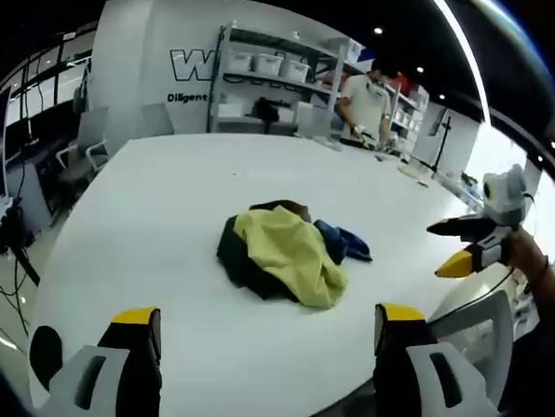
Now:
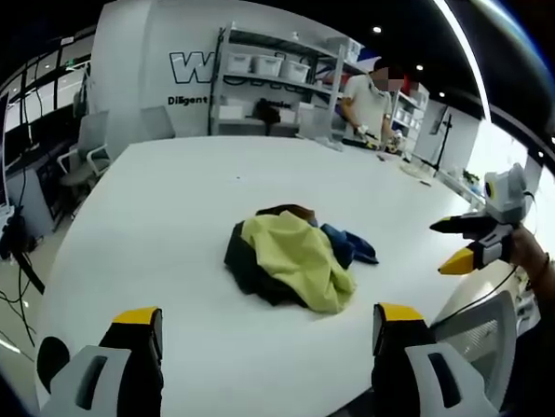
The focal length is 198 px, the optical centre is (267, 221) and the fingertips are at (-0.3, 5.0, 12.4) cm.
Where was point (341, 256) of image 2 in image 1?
[333, 251]
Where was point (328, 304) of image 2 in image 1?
[319, 299]
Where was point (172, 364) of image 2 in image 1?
[166, 358]
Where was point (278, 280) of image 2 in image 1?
[269, 273]
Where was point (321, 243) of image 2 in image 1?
[313, 237]
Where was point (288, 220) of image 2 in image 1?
[281, 215]
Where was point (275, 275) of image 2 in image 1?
[265, 268]
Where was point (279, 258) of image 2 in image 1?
[271, 252]
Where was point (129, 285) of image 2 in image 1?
[125, 280]
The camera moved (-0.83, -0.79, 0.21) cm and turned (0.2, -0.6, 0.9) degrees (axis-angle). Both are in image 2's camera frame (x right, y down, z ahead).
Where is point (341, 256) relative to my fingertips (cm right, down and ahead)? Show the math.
Match in image 1: (333, 251)
Lens distortion: small
Without the rotation = (333, 251) rotated by (-0.2, 0.6, -0.9) degrees = (336, 251)
Parallax in x = 336 - 341 = -5 px, too small to triangulate
Estimated depth ≈ 31.4 cm
Right of the camera ≈ 12.5 cm
Down from the camera ≈ 5.9 cm
From the fingertips = (right, down, depth) - fingertips = (12.5, 5.9, 31.4) - (-0.3, 5.0, 12.4) = (12.8, 0.9, 19.0) cm
If I closed now, would that point be between the fingertips? no
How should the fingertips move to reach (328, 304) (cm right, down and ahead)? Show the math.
Match in image 1: (319, 299)
Lens distortion: small
Without the rotation = (319, 299) rotated by (-0.2, 0.6, -0.9) degrees = (323, 299)
Parallax in x = 323 - 328 = -5 px, too small to triangulate
Estimated depth ≈ 25.5 cm
Right of the camera ≈ 8.7 cm
Down from the camera ≈ 11.9 cm
From the fingertips = (right, down, depth) - fingertips = (8.7, 11.9, 25.5) - (-0.3, 5.0, 12.4) = (9.0, 6.9, 13.1) cm
If I closed now, would that point be between the fingertips? no
